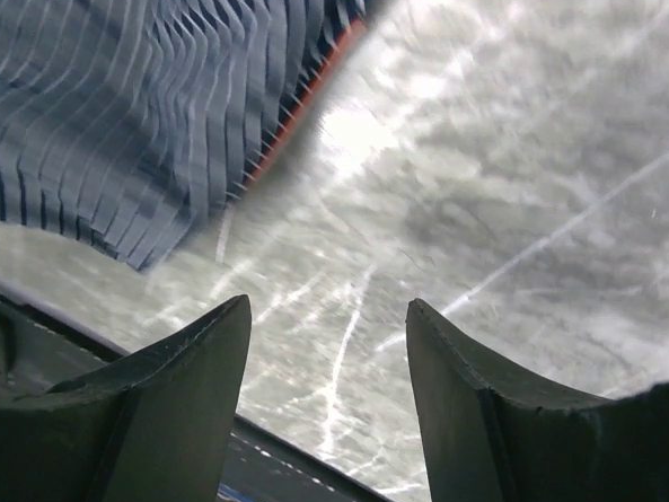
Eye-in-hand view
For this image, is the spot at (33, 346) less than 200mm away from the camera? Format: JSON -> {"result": false}
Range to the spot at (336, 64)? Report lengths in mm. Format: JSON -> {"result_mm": 176}
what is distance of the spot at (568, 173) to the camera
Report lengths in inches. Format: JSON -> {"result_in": 6.4}
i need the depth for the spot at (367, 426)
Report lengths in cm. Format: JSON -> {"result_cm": 25.6}
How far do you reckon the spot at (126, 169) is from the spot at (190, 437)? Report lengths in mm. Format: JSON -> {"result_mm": 149}
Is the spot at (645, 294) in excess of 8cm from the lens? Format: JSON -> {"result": true}
